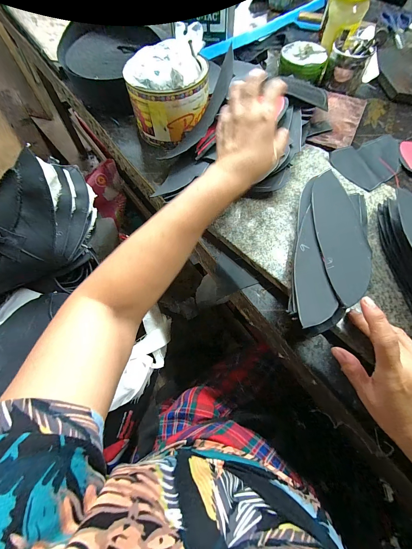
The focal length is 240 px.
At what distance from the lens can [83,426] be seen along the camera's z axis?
154 millimetres

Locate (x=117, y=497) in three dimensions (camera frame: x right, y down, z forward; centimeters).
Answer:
(-5.5, 14.0, 14.9)

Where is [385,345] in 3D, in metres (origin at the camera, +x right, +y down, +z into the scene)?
(0.169, 0.067, 0.224)

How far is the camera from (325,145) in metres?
0.45

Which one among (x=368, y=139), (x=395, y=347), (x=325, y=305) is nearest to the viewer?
(x=395, y=347)

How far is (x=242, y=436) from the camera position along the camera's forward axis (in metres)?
0.34

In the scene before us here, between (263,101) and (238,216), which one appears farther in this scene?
(238,216)

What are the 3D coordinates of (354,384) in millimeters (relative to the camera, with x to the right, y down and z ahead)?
(161, 119, 258)

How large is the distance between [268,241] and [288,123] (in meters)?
0.23

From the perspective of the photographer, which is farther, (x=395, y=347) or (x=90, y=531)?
(x=395, y=347)

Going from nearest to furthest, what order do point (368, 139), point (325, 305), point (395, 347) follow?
point (395, 347), point (325, 305), point (368, 139)

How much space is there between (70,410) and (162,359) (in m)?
0.36

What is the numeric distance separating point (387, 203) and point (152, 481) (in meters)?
0.43

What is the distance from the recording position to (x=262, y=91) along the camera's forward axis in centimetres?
29.2

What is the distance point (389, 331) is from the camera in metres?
0.23

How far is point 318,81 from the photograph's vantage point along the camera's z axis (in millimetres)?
559

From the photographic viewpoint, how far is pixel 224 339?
38.87 inches

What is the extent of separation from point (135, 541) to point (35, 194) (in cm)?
48.0

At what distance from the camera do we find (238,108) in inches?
11.51

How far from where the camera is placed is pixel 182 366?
1.03 m

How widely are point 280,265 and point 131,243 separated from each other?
0.21 metres

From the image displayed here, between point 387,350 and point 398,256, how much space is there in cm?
15.8

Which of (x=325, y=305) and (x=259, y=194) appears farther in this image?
(x=259, y=194)
